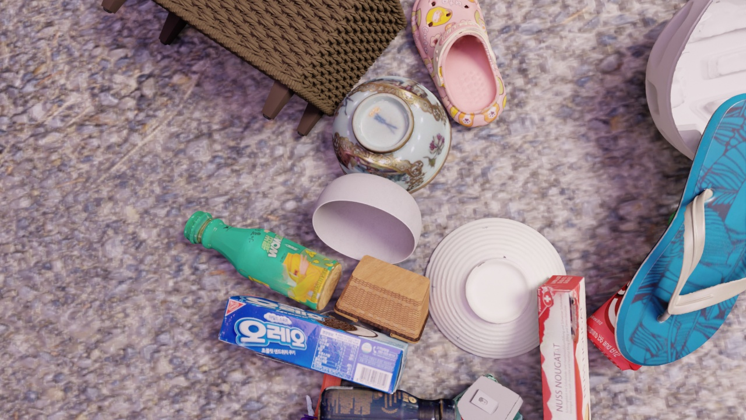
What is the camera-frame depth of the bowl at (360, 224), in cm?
65.6
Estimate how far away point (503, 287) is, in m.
0.61
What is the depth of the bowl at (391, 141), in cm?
66.9
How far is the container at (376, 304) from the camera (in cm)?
65.9
